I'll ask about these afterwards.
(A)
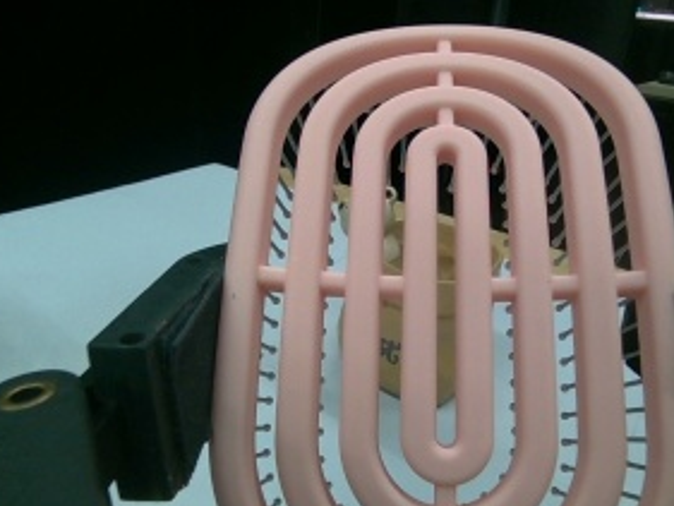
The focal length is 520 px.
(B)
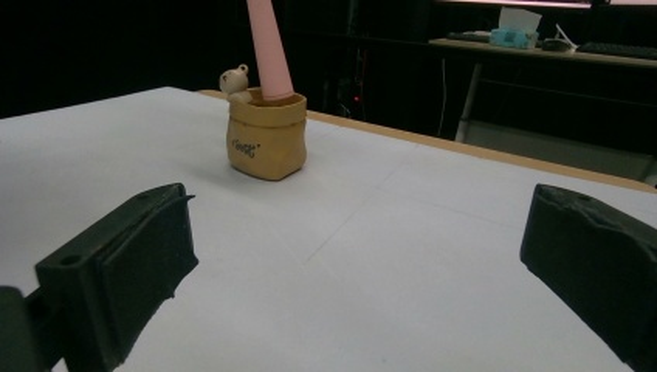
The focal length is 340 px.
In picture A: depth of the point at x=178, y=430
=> 67 millimeters
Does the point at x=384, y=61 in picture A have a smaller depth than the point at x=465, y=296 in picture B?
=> yes
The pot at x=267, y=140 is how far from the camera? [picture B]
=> 318 millimeters
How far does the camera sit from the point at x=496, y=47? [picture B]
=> 1118 millimeters
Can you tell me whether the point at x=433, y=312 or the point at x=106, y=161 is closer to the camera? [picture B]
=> the point at x=433, y=312
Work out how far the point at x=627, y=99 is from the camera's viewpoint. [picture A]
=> 77 millimeters
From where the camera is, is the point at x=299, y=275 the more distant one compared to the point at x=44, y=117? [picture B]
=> no
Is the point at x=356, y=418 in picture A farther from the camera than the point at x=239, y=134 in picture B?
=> no
